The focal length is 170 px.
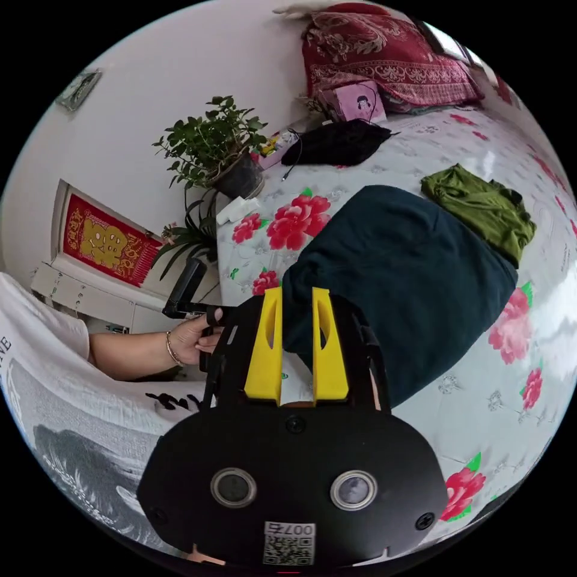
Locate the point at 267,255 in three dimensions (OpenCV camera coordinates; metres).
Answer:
(-0.056, -0.104, 0.439)

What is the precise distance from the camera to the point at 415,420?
166 millimetres

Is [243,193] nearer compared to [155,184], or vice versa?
[243,193]

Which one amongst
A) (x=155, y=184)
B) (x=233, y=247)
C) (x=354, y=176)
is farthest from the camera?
(x=155, y=184)

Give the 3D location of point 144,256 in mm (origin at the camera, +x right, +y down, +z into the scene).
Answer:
(-1300, -336, 1165)

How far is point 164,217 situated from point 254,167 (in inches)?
33.30

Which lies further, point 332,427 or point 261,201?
point 261,201

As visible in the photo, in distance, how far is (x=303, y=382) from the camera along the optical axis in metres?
0.281

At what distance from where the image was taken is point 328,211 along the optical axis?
0.385 m

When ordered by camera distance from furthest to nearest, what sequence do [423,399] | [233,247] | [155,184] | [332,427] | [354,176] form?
[155,184] → [233,247] → [354,176] → [423,399] → [332,427]

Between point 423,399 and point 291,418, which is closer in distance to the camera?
point 291,418

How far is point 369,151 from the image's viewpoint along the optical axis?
1.216 ft

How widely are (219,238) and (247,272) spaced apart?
0.898 feet

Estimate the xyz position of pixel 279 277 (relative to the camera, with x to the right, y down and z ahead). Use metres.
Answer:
(-0.021, -0.038, 0.389)

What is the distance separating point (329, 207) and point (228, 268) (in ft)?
1.131

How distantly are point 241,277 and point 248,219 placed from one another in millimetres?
242

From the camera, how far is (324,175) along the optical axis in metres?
0.443

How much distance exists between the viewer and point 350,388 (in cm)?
5.9

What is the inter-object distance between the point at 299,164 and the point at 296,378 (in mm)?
701

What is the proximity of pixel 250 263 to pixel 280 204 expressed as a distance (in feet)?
0.723

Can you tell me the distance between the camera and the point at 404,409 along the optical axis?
0.184 meters

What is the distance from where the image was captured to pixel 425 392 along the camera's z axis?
0.578 feet

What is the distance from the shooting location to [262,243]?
0.468 m
